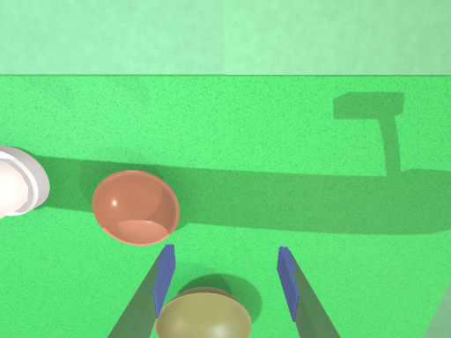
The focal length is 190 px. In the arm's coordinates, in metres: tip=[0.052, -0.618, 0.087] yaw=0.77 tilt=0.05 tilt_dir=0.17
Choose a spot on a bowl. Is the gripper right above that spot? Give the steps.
Bowl: at (136, 208)
Where the gripper would land: (222, 182)
Gap right in the image ≈ -0.120 m
Gap up in the image ≈ -0.037 m
Image right, in the arm's axes = (cos(yaw), sin(yaw)) = (cos(0.77), sin(0.77)) = (0.718, 0.696)
Image up, in the arm's axes = (-sin(yaw), cos(yaw)) = (-0.696, 0.718)
Move = gap right * image right + gap up * image up = -0.120 * (0.718, 0.696) + (-0.037) * (-0.696, 0.718) = (-0.060, -0.110) m
Target = tip + move = (0.052, -0.618) + (-0.060, -0.110) = (-0.008, -0.728) m
Length of the move = sqrt((-0.060)^2 + (-0.110)^2) = 0.125 m
Lined up (within 0.02 m)? 0.125 >= 0.02, so no
